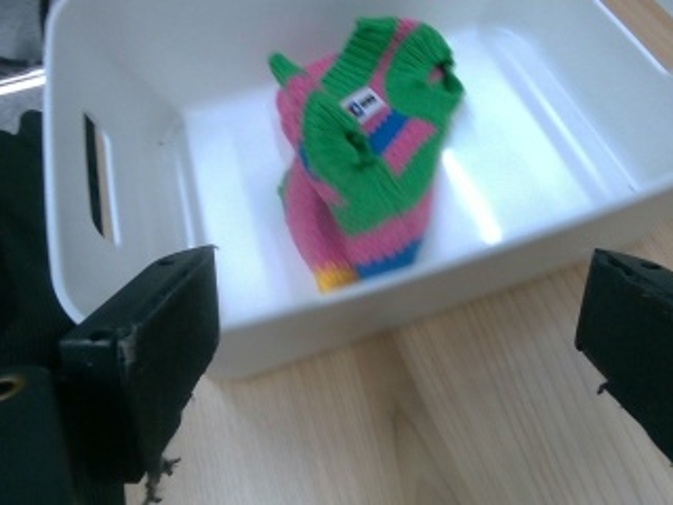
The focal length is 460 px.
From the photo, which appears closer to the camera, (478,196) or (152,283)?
(152,283)

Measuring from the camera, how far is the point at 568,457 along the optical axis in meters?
0.194

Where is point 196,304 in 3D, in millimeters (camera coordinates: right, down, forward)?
(-26, 10, 85)

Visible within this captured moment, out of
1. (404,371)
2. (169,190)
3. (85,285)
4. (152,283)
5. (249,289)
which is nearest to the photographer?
(152,283)

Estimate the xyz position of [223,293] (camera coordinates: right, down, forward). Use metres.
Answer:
(-0.059, 0.022, 0.243)

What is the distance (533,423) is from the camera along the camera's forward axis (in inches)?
7.93

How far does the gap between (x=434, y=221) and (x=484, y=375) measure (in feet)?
0.280

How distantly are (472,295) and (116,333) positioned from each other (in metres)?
0.181

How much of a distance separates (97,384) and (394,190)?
17.6cm

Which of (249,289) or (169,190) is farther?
(169,190)

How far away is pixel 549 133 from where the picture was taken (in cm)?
26.9

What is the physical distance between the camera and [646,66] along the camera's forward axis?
0.220 meters

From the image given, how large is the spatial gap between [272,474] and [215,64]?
233mm

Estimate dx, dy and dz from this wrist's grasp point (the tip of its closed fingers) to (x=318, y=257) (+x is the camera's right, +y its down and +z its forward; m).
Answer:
(-0.021, -0.004, 0.110)

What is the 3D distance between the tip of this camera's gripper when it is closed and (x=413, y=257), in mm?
112

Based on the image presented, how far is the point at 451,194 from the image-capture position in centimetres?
25.7

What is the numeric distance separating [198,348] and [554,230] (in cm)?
12.4

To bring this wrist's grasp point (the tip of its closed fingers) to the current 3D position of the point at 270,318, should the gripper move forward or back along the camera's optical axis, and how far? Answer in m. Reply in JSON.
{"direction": "forward", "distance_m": 0.032}

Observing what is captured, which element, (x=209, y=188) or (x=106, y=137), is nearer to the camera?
(x=106, y=137)

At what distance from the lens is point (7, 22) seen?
1.288 meters

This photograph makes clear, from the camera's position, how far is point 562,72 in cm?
28.0

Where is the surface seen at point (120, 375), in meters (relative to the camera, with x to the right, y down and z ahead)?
(-0.030, 0.017, 0.064)

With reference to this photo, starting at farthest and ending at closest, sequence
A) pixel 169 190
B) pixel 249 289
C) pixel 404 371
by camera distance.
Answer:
1. pixel 169 190
2. pixel 249 289
3. pixel 404 371

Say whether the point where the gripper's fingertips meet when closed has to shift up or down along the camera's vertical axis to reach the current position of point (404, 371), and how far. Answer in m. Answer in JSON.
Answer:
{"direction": "down", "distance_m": 0.050}

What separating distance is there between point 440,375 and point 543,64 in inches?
8.38

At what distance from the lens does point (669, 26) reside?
1.006ft

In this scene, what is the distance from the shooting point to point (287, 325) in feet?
0.509
